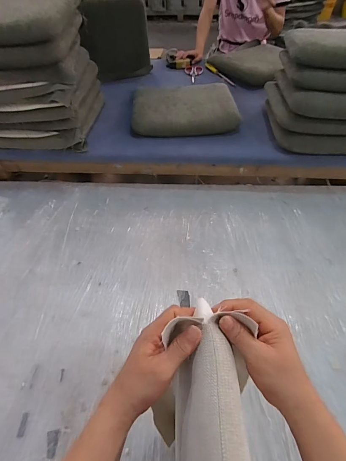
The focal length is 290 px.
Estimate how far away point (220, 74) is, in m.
1.54
